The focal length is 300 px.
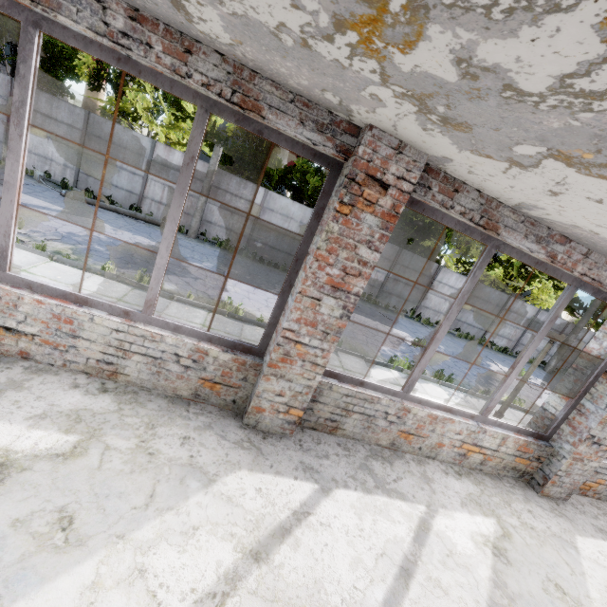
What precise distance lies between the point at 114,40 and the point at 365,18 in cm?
206

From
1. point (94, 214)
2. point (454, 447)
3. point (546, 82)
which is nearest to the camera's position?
point (546, 82)

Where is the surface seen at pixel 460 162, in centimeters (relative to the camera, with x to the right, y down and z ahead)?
(128, -115, 248)

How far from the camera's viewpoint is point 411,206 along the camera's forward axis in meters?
3.07

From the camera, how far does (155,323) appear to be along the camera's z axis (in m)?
3.16

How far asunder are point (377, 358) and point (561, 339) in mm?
5390

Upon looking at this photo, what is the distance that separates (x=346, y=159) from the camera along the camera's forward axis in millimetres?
2736

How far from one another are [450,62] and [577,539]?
558 centimetres

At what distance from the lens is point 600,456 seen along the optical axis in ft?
14.2

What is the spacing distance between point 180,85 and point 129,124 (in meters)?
22.6

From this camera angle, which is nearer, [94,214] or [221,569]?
[221,569]

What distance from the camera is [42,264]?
7289mm

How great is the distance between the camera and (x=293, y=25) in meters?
1.58

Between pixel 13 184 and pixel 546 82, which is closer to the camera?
pixel 546 82

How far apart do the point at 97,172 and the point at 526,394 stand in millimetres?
23236

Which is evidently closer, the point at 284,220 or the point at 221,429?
the point at 221,429

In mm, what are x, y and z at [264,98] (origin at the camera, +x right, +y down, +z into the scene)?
(-324, -1689, 2496)

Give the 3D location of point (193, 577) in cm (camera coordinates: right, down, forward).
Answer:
(-72, 177, 197)

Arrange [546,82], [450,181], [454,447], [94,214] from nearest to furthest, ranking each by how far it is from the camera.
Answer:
[546,82]
[450,181]
[454,447]
[94,214]

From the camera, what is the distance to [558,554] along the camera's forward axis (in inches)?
137

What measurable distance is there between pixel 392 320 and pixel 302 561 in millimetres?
15281

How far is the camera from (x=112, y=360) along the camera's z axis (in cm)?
312

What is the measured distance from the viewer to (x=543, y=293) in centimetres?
2786
